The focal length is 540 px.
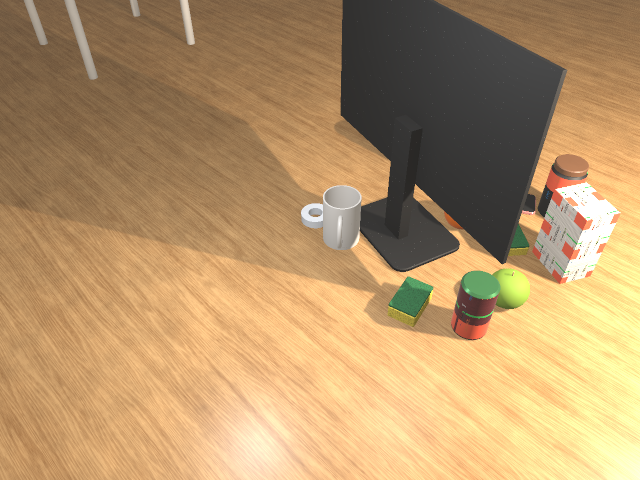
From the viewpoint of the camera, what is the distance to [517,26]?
2048 millimetres

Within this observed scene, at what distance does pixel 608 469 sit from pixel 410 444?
29.5 cm

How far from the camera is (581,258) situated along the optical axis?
1051 mm

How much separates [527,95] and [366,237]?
0.51 metres

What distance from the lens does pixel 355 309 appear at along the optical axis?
3.434 feet

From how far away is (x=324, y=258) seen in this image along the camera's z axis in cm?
114.9

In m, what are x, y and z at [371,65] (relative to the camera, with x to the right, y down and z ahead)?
(0.104, -0.351, 1.092)

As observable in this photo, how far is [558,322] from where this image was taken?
3.344 ft

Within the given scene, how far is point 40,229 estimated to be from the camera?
1.23 meters

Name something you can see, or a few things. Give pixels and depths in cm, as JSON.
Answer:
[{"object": "box", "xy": [574, 232], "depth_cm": 101.4}]

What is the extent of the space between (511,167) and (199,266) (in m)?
0.65

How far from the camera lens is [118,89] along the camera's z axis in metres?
1.71

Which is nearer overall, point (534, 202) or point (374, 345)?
point (374, 345)

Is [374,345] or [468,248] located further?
[468,248]

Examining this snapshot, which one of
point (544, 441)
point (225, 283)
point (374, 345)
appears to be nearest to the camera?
point (544, 441)

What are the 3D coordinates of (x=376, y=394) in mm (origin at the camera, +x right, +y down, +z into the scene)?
(95, 260, 911)

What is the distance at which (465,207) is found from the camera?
3.162 feet

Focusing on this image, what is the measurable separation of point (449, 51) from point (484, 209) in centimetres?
26.5
